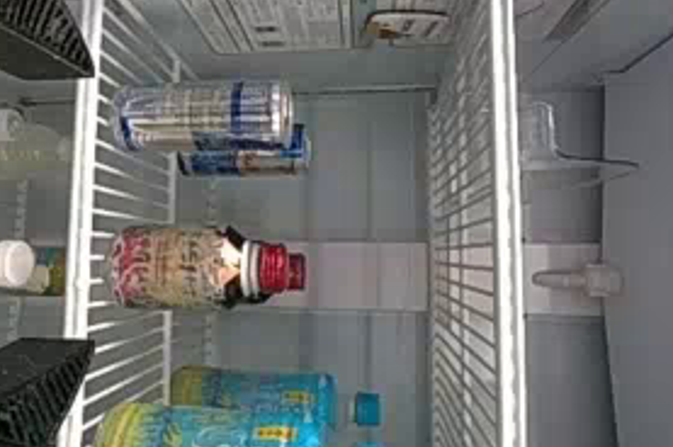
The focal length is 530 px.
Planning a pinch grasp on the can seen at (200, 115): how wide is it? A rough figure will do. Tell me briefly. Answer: Approximately 48 millimeters.
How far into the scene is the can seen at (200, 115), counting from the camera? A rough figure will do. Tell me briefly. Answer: Roughly 385 millimeters.
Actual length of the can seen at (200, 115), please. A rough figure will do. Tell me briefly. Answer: I'd say 135 millimeters.
